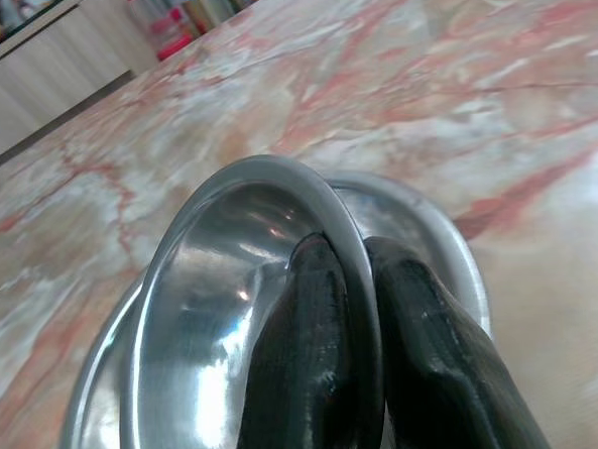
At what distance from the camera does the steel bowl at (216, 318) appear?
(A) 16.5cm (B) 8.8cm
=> A
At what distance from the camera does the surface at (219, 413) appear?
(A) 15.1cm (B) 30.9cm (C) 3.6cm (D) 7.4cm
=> A
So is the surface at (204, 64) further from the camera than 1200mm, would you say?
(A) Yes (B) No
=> B
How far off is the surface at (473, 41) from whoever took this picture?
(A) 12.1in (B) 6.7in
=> A
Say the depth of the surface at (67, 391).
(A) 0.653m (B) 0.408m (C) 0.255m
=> C
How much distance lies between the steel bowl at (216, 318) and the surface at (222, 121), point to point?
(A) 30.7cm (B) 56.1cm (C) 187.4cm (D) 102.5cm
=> A
